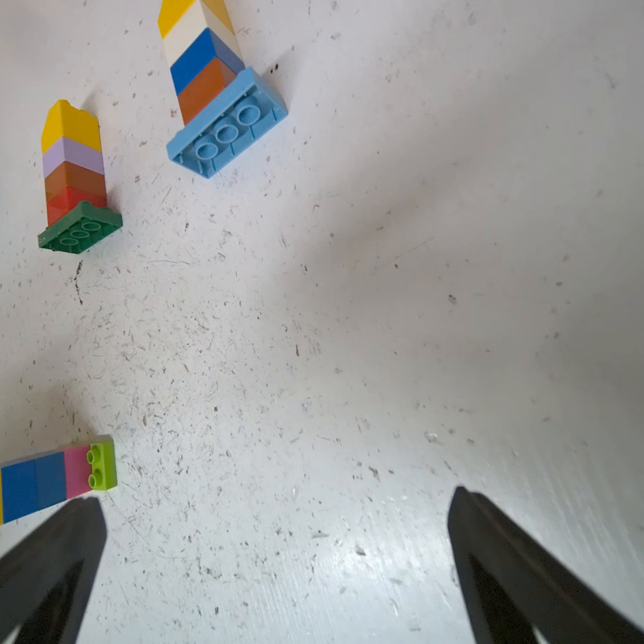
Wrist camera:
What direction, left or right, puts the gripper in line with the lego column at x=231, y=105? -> Left, no doubt.
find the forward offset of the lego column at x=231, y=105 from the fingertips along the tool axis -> 0.148 meters ahead.
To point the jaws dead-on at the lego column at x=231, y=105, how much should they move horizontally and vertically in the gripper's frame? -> Go 0.022 meters to the left and 0.095 meters up.
